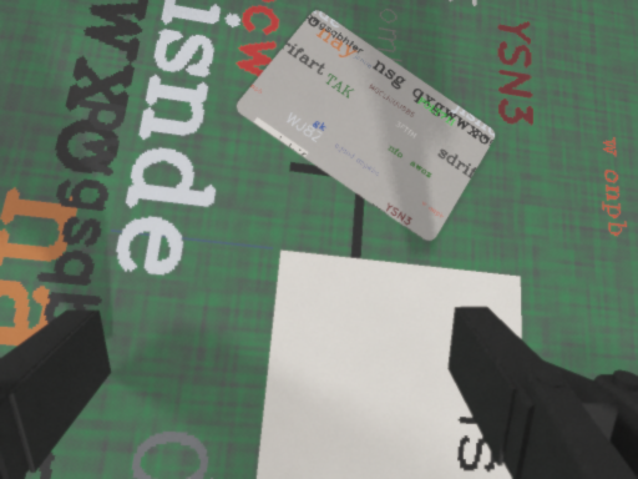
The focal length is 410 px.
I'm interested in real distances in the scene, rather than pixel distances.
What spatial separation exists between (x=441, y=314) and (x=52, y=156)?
0.462 ft

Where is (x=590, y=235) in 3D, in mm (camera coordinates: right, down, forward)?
(105, -2, 156)

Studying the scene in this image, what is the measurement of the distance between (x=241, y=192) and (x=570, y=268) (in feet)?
0.409

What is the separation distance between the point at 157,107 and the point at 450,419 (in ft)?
0.478

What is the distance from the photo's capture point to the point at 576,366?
0.145m

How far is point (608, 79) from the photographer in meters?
0.173

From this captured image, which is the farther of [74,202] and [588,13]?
[588,13]

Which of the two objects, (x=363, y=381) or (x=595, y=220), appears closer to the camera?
(x=363, y=381)

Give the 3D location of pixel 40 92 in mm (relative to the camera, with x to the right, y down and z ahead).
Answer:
(-94, -49, 137)

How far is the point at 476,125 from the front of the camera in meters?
0.158

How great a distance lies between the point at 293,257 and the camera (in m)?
0.138

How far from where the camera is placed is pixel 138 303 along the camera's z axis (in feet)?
0.419

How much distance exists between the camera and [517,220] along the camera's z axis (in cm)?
15.3

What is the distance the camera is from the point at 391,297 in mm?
140

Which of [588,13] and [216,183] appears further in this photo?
[588,13]

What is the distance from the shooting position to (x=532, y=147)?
161mm

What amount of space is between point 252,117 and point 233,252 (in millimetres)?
49
